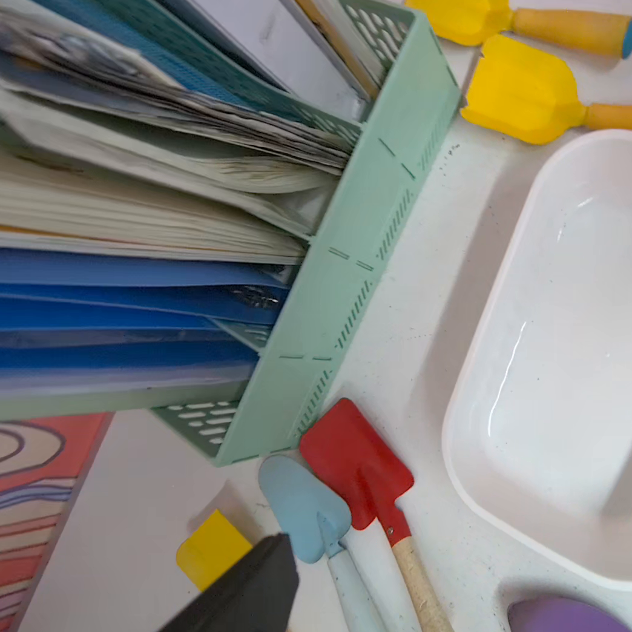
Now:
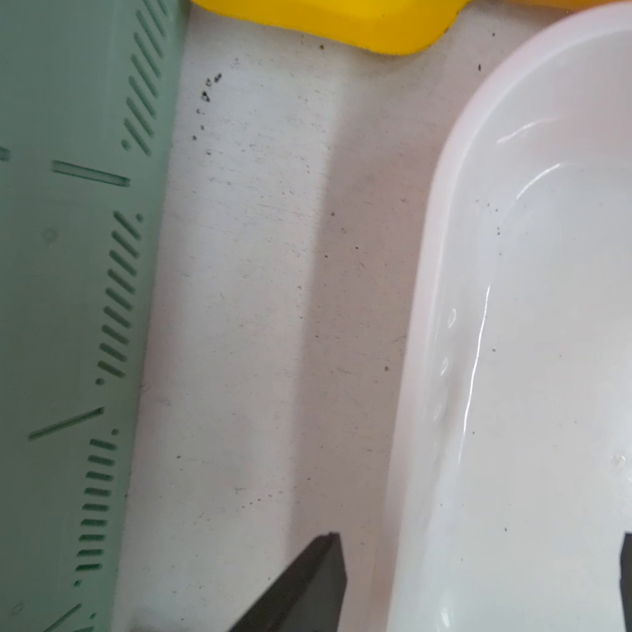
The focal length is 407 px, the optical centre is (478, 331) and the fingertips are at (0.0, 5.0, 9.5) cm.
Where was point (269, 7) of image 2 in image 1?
[487, 120]
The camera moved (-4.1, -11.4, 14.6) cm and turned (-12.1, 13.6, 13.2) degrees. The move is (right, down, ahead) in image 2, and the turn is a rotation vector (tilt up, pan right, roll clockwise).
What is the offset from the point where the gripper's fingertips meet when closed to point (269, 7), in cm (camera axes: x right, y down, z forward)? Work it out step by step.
Match in image 1: (487, 120)
Lens distortion: small, but non-square pixels can throw off triangulation
Depth by eye ≈ 14.1 cm
Right of the camera ≈ -7.3 cm
Down from the camera ≈ -10.5 cm
Offset = (right, down, depth) - fingertips = (-7.3, -10.5, 14.1) - (0.0, 5.0, 9.5) = (-7.3, -15.5, 4.6) cm
Between the fingers? no
